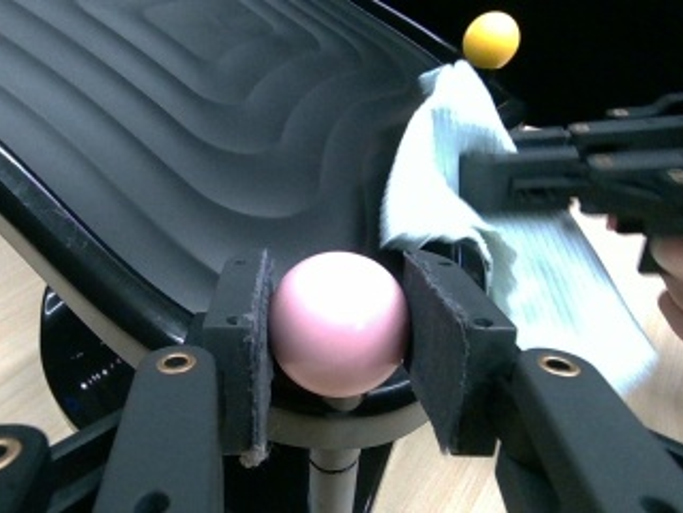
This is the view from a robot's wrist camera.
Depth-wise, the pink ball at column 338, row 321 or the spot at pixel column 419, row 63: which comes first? the pink ball at column 338, row 321
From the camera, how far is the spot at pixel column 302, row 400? Its depth is about 9.6 cm.
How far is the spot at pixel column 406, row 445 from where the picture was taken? Somewhere near 22.1 cm.
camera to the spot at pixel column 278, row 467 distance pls Roughly 19.9 cm.
